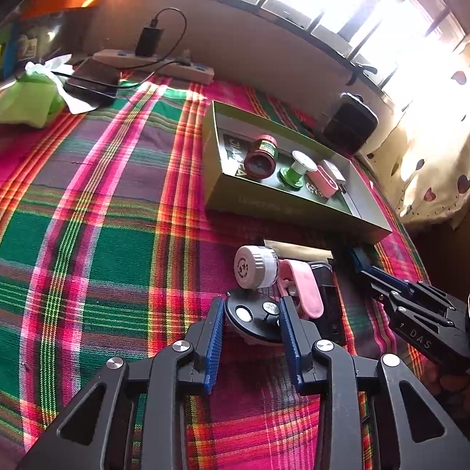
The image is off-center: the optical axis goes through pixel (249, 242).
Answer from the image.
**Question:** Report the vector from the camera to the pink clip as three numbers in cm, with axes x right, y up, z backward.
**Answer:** [3.5, -2.8, -14.0]

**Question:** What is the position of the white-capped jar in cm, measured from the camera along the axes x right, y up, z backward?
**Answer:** [0.3, -1.2, -12.8]

